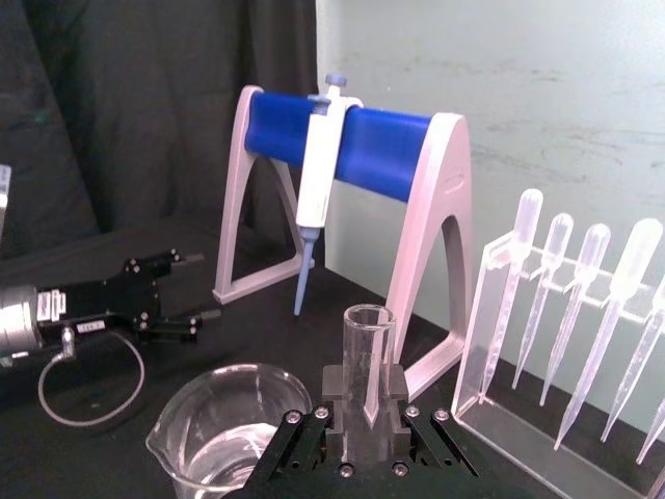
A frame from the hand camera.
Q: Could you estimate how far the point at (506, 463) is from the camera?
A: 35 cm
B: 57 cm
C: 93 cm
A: A: 35 cm
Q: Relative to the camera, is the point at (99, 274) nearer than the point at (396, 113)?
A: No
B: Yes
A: A: No
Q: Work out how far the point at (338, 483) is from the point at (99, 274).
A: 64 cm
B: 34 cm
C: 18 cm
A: A: 64 cm
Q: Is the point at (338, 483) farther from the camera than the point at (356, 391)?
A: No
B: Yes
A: A: No
